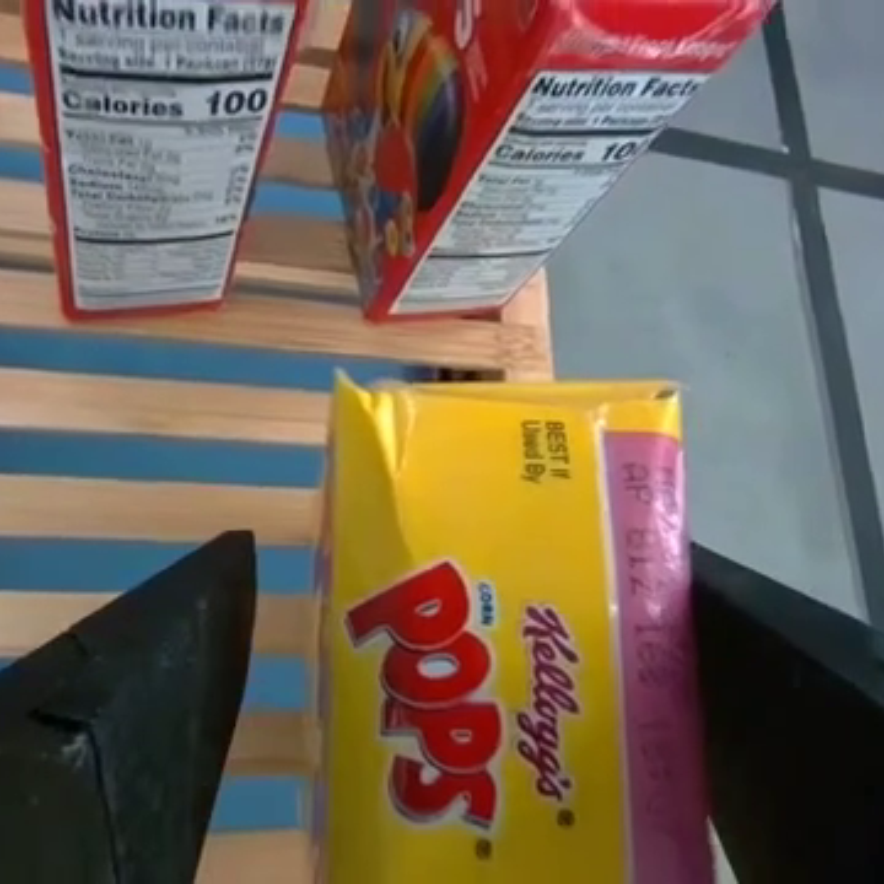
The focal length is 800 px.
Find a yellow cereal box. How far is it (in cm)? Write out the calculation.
Pixel: (504, 642)
Edges: (320, 628), (688, 628)
Span in the image = 688 - 320 = 368 px
Actual span: about 4.0 cm
Distance = focal length * actual span / span in the image = 800 * 4.0 / 368 = 8.7 cm
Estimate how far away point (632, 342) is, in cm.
152.6
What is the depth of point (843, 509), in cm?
154.6
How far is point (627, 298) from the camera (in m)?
1.56
